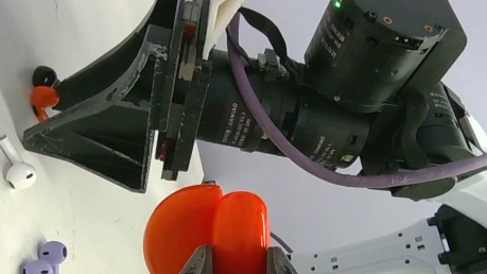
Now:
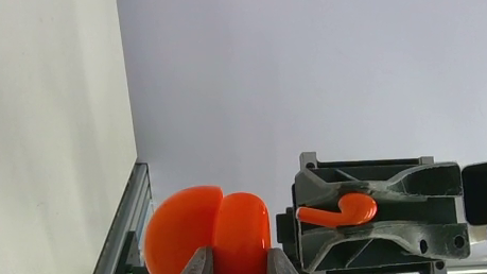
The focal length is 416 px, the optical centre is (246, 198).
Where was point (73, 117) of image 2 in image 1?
hidden
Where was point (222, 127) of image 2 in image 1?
hidden
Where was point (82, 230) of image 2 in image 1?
hidden
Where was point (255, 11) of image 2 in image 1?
[300, 24]
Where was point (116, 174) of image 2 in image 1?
hidden
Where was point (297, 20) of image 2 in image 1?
hidden
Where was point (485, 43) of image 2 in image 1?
out of view
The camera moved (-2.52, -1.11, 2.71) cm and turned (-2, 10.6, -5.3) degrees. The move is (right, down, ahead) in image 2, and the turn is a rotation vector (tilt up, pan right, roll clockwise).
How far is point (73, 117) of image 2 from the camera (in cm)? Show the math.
Match in image 1: hidden, so can't triangulate
Depth ≈ 40.6 cm
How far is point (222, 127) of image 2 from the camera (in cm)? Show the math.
Match in image 1: hidden, so can't triangulate
Depth ≈ 77.5 cm
